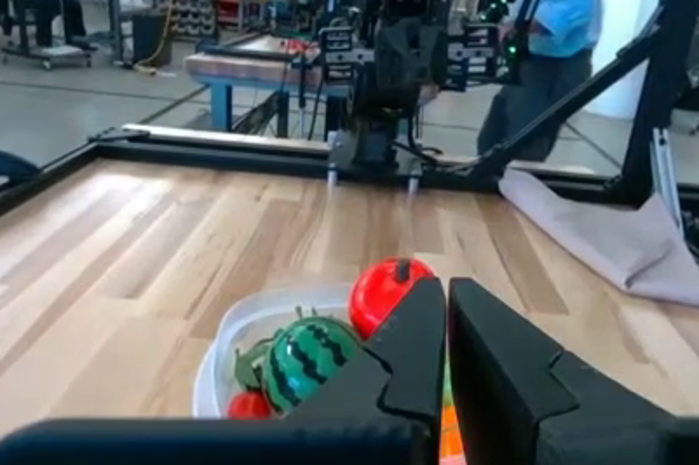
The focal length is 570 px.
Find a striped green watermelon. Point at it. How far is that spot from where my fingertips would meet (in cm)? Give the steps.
Where the fingertips would meet: at (456, 308), depth ≈ 11.0 cm
Striped green watermelon: at (316, 345), depth ≈ 30.7 cm
Forward = object depth - fingertip depth = 30.7 - 11.0 = 19.7 cm
Right of the fingertips ≈ -5.7 cm
Down from the fingertips ≈ 5.5 cm
Straight-line distance = √(forward² + right² + down²) = √(19.7² + (-5.7)² + 5.5²) = 21.2 cm
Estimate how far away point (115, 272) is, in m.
0.473
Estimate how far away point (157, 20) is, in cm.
463.1
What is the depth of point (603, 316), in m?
0.494
